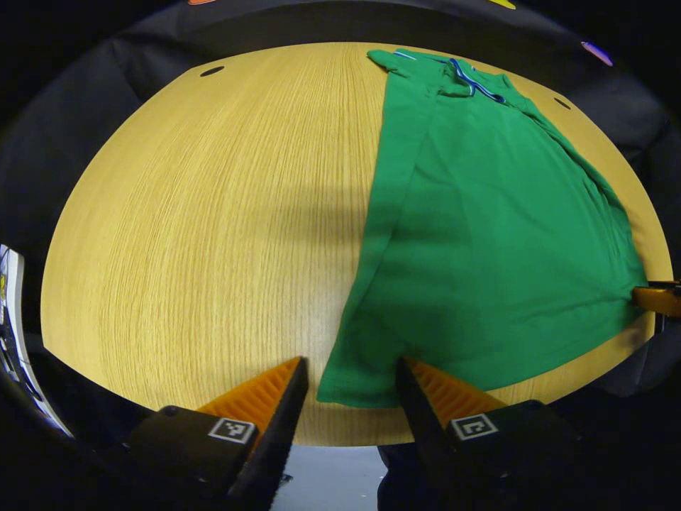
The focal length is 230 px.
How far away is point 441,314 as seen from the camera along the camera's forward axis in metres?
0.120

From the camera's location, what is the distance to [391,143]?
15.4 centimetres

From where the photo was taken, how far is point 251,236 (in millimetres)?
138

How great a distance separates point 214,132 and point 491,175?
0.268 metres

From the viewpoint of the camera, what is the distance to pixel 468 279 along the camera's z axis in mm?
124

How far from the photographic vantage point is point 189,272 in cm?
13.2

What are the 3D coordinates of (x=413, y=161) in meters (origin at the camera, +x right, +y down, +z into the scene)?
(0.052, -0.079, 0.148)

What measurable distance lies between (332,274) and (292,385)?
7.2 centimetres

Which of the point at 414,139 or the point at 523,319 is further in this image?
the point at 414,139

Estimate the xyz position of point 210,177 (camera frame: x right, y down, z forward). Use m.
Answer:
(-0.109, -0.073, 0.156)

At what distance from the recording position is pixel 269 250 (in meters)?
0.134

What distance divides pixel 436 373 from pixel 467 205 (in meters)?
0.124

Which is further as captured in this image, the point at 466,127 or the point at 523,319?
the point at 466,127

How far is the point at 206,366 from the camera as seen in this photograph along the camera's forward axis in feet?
0.378

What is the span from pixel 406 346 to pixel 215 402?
106 millimetres

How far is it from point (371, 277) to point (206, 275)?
10.6cm

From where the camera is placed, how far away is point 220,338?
0.395 ft

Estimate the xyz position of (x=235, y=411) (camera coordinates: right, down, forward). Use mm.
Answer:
(-46, 72, 65)

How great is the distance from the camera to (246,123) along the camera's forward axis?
17.7 cm

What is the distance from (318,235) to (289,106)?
0.559 feet
